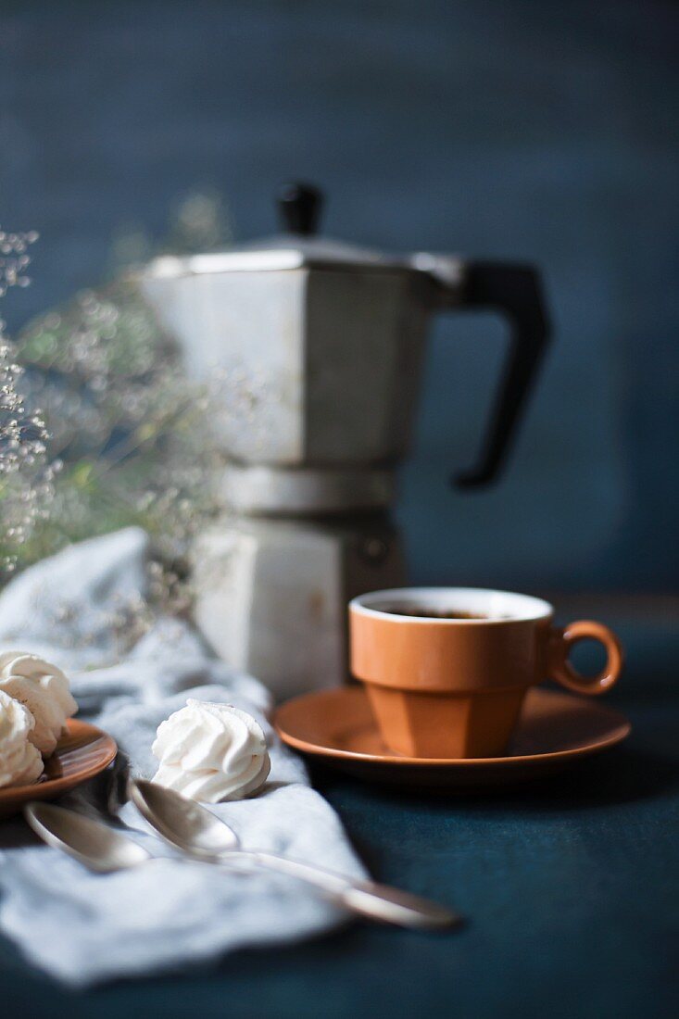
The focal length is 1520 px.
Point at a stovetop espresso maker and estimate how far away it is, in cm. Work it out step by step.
Location: (321, 421)
Edge pixels: (260, 678), (358, 250)
Span in the image = sqrt((358 - 260)**2 + (678 - 250)**2) = 439 px
Actual span ~ 18.1 cm
Depth = focal length * actual span / span in the image = 1520 * 18.1 / 439 = 62.7 cm
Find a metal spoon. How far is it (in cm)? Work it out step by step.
Location: (227, 849)
Edge pixels: (130, 792), (447, 926)
Span in the image = sqrt((447 - 130)**2 + (926 - 792)**2) = 344 px
Actual span ~ 10.1 cm
Depth = focal length * actual span / span in the image = 1520 * 10.1 / 344 = 44.6 cm
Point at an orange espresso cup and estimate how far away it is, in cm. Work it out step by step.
Location: (463, 664)
Edge pixels: (353, 671), (622, 656)
Span in the image = sqrt((622 - 353)**2 + (671 - 656)**2) = 269 px
Actual span ~ 9.4 cm
Depth = focal length * actual span / span in the image = 1520 * 9.4 / 269 = 53.1 cm
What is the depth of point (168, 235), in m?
0.84
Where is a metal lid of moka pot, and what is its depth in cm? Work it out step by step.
Location: (304, 251)
Edge pixels: (154, 260), (459, 260)
Span in the image = 459 - 154 = 305 px
Actual span ~ 12.5 cm
Depth = focal length * actual span / span in the image = 1520 * 12.5 / 305 = 62.3 cm
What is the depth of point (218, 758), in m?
0.49
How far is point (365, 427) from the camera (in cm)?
62.5
